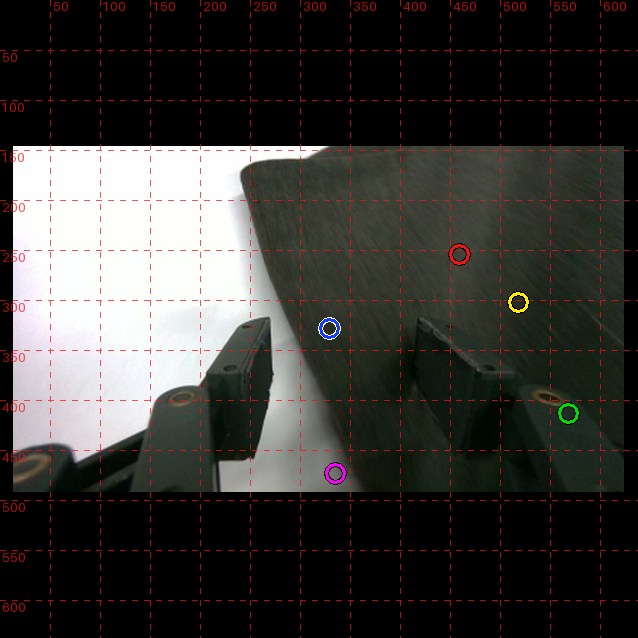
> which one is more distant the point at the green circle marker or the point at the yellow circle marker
the point at the yellow circle marker
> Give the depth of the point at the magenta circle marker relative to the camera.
12.0 centimetres
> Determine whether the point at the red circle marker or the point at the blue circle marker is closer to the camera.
the point at the blue circle marker
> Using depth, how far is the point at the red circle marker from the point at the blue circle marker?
8.7 centimetres
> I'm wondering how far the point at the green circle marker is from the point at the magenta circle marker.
8.3 centimetres
